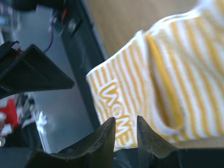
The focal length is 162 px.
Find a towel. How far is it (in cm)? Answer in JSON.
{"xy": [204, 73], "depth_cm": 19.9}
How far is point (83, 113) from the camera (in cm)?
43.9
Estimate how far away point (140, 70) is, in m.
0.254
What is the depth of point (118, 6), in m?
0.298
